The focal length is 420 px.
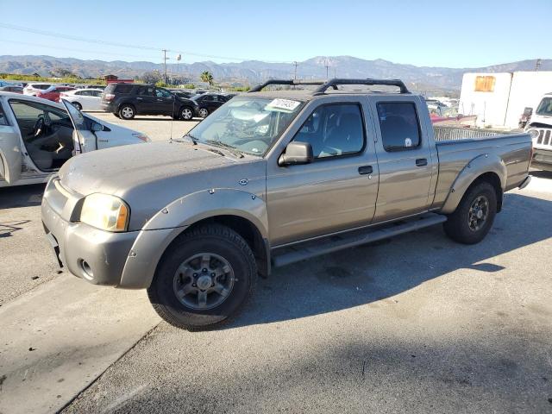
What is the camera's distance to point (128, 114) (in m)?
21.8

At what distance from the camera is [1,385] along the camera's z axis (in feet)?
8.23

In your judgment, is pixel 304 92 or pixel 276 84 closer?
pixel 304 92

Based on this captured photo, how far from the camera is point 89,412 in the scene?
2.34 m

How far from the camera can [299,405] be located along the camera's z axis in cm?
244

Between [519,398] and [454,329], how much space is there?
0.80 metres

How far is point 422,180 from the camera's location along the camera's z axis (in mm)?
4402

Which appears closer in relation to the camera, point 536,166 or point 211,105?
point 536,166

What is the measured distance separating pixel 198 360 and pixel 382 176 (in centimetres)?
235

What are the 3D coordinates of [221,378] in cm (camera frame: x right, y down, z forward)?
(-35, 109, 267)

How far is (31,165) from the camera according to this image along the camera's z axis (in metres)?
5.99

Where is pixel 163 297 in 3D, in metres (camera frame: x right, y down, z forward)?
(-0.80, 0.65, 3.00)

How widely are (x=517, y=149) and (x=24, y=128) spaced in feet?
23.7

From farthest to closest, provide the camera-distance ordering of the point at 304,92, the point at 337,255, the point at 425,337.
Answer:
1. the point at 337,255
2. the point at 304,92
3. the point at 425,337

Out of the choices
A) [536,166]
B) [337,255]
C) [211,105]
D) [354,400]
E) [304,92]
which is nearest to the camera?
[354,400]

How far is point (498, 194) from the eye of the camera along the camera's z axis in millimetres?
5312

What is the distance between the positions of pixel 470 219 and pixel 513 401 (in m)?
2.91

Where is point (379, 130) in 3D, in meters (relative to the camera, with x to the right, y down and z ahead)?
(1.01, -0.74, 4.07)

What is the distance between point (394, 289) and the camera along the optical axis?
400 centimetres

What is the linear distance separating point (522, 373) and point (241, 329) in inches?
77.6

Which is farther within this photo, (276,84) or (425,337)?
(276,84)

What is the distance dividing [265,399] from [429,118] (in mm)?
3469

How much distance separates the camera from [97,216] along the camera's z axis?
2.82 metres
